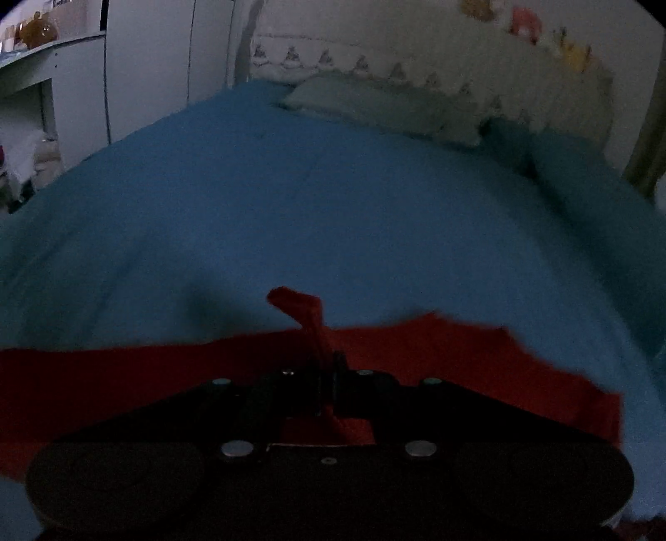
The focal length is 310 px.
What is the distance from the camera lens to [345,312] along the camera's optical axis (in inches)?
12.34

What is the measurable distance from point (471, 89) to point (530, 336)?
1.275 meters

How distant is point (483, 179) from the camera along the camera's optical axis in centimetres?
74.5

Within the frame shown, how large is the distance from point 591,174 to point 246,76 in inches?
56.61

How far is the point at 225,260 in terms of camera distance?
33.5 cm

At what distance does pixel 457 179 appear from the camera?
0.675 metres

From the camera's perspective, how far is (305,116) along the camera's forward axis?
826 millimetres

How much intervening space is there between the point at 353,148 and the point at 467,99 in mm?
883

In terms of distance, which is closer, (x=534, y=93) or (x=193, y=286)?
(x=193, y=286)

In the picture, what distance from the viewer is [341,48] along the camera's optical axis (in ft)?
3.470

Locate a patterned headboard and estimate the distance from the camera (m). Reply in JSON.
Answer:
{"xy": [437, 54], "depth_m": 1.012}

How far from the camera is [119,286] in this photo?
277mm

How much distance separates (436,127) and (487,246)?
0.694m

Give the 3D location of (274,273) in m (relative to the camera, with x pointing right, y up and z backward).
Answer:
(-0.065, 0.020, -0.334)

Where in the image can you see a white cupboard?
(158,63)

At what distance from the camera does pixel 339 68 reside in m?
1.119

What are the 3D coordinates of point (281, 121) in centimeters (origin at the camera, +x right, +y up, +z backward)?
(-14.6, 46.4, -75.0)

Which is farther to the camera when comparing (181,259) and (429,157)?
(429,157)

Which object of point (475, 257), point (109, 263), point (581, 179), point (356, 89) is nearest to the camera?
point (109, 263)
